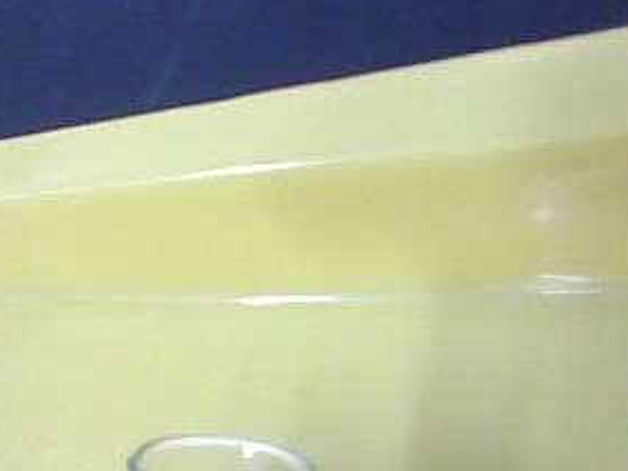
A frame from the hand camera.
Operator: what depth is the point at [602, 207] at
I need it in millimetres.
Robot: 143 mm.
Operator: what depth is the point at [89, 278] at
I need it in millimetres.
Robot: 227 mm.
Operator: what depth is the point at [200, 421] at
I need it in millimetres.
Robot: 198 mm.
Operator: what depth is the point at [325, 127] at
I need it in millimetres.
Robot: 159 mm.
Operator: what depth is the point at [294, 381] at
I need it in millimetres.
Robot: 187 mm.
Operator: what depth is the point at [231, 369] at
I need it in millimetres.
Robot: 197 mm.
